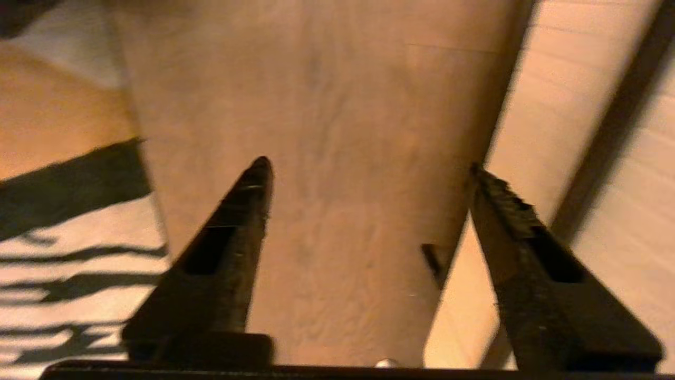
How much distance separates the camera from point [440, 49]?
0.430 m, roughly.

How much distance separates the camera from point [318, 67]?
0.428 m, roughly.

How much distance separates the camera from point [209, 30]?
0.393 m, roughly.

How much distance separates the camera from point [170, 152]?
0.461 m, roughly.

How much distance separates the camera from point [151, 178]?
0.478 m, roughly.

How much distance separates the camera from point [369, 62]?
0.430 m, roughly.

